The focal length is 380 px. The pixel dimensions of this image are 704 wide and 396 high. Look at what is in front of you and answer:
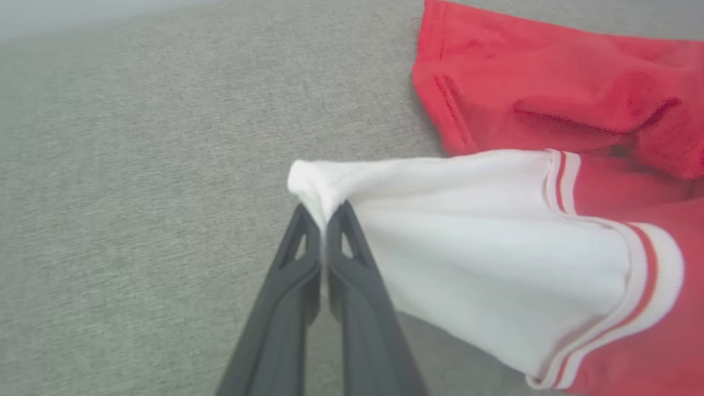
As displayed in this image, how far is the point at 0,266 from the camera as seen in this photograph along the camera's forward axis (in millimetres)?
169

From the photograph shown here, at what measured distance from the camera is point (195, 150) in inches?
8.10

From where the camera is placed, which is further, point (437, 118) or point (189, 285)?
point (437, 118)

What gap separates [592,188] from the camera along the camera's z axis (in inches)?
7.22

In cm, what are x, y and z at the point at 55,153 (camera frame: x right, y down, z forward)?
(-16.9, -2.5, 20.3)

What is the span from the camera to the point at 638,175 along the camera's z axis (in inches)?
7.52

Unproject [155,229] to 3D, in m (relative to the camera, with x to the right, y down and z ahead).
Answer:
(-0.096, 0.015, 0.181)

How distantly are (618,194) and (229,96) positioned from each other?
21.9 centimetres

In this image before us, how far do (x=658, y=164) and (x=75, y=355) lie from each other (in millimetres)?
279

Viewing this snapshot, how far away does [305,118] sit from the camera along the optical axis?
0.22 metres

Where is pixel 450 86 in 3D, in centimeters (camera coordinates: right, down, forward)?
(5.6, -6.4, 21.4)

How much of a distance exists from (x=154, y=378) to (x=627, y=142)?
245 mm

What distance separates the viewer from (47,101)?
8.91 inches

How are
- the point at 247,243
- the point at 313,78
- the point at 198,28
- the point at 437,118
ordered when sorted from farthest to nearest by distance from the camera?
the point at 198,28 > the point at 313,78 > the point at 437,118 > the point at 247,243

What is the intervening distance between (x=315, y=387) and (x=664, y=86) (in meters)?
0.20

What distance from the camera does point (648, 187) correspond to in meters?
0.19

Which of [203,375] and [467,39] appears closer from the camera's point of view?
[203,375]

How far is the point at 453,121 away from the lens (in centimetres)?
20.9

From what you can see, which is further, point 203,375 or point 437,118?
point 437,118

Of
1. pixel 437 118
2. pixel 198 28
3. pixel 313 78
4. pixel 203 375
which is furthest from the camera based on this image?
pixel 198 28

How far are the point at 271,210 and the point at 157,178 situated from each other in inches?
2.59

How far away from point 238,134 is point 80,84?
0.400 ft

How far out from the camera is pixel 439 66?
22.6cm
